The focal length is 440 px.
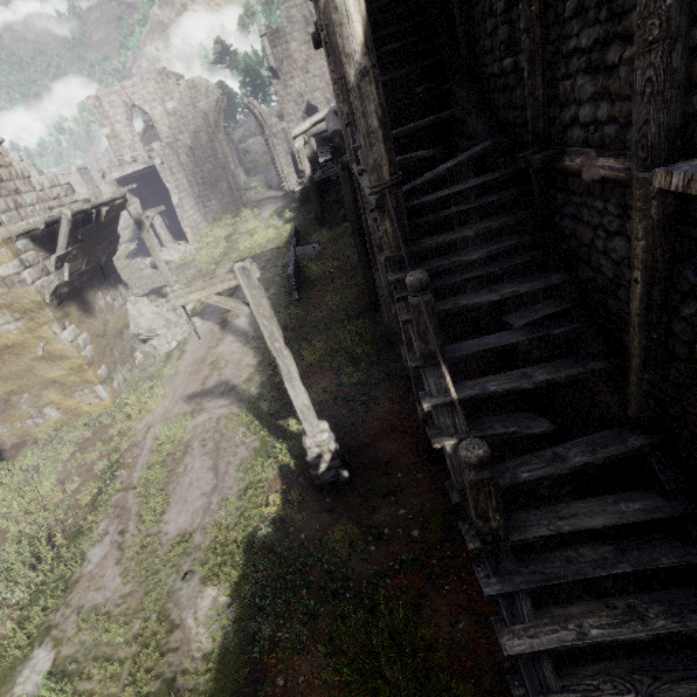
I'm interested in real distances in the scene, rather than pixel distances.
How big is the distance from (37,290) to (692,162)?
15417mm

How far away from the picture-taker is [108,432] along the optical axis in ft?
44.2

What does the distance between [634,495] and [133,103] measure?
37800 millimetres

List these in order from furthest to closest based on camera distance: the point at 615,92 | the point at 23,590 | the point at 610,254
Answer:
the point at 23,590 > the point at 610,254 > the point at 615,92

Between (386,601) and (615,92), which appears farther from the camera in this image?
(386,601)

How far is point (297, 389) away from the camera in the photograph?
26.4 ft

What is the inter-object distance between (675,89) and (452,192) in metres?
3.39

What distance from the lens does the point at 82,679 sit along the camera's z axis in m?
6.64

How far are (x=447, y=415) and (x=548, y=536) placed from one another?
1685 mm

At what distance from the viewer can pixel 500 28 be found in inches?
247

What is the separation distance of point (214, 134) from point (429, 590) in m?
34.8

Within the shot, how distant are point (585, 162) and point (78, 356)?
1476 centimetres

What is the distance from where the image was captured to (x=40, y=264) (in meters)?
13.6

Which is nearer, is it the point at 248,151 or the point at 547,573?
the point at 547,573

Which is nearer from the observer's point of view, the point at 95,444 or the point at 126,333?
the point at 95,444

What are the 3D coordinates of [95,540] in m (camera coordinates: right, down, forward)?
(-5.69, 4.31, 9.30)

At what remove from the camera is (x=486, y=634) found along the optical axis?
572 cm

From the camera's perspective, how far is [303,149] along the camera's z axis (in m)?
23.5

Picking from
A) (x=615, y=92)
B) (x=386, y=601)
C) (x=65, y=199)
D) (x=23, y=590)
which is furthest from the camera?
(x=65, y=199)

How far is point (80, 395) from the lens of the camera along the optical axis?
572 inches

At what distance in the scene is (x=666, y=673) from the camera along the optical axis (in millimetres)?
4200

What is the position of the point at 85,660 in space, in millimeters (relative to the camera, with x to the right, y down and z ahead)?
(-4464, 5297, 6935)

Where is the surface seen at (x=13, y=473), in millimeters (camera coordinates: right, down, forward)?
(-10578, 3932, 12967)
